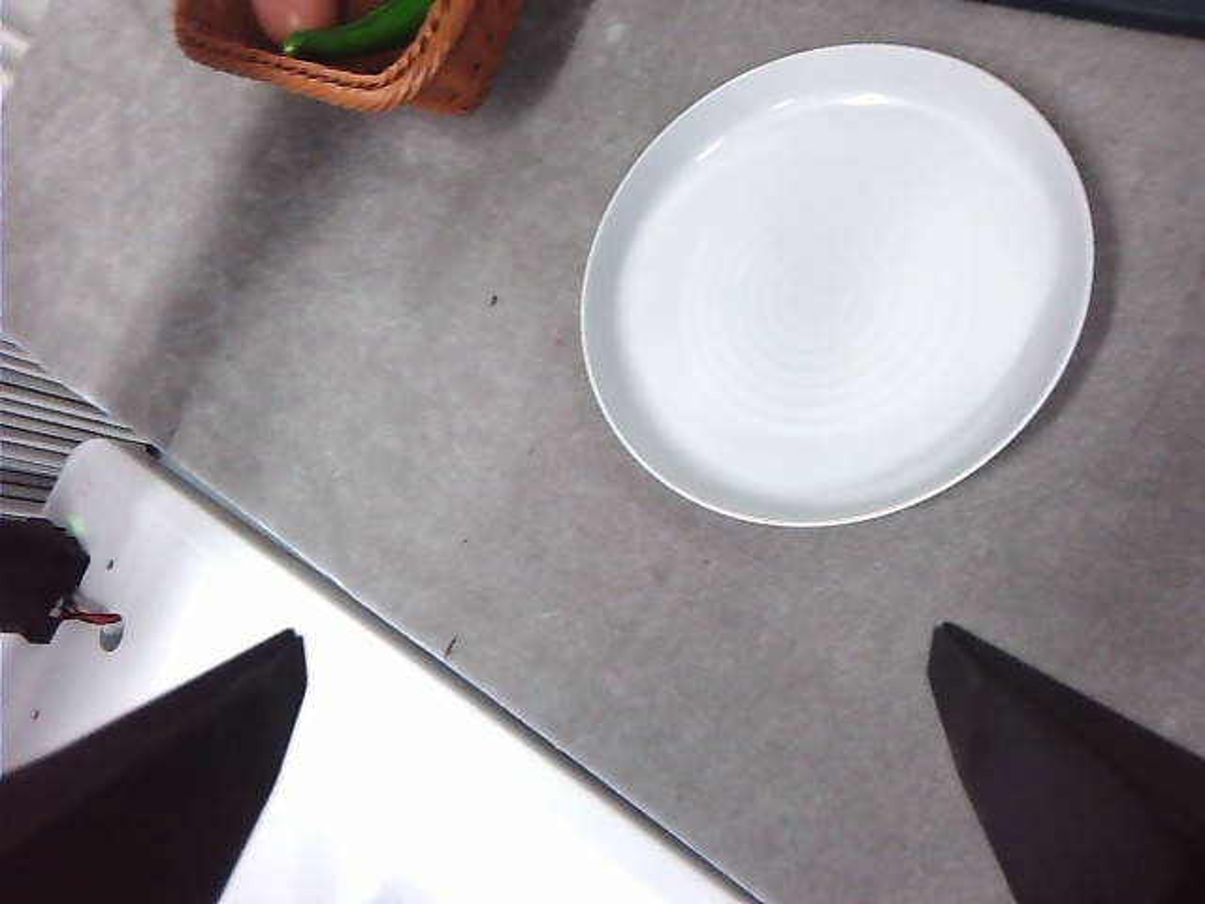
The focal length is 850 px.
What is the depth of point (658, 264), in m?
0.356
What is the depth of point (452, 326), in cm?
40.3
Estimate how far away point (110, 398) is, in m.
0.502
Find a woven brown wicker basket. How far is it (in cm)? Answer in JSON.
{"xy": [445, 66], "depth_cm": 38.3}
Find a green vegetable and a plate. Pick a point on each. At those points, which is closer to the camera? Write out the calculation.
Green vegetable: pixel (311, 42), depth ~ 40.1 cm
Plate: pixel (838, 287), depth ~ 32.1 cm
Comparison: 32.1 < 40.1
Closer: plate
